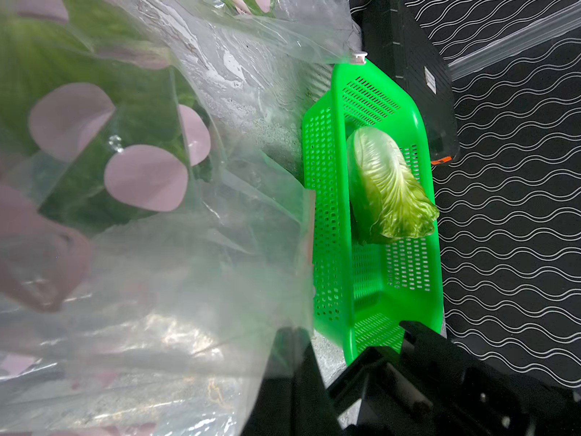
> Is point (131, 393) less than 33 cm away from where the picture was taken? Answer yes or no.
Yes
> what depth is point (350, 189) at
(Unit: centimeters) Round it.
38 cm
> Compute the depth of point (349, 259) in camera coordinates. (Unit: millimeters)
274 mm
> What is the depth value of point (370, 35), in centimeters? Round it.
48 cm
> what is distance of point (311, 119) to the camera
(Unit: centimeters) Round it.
33 cm
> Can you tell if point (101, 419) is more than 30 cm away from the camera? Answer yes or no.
No
